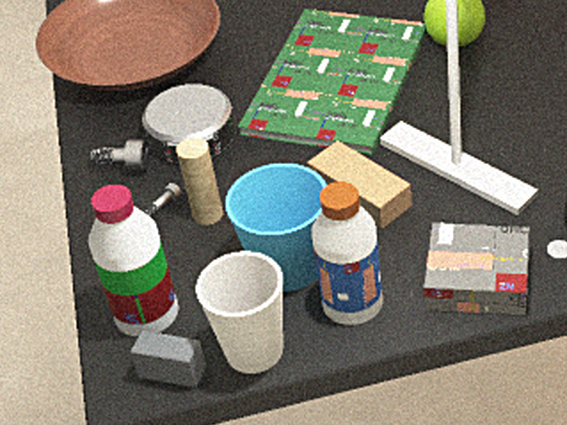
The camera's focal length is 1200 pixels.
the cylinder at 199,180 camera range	1.050m
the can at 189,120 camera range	1.141m
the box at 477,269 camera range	0.968m
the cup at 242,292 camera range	0.964m
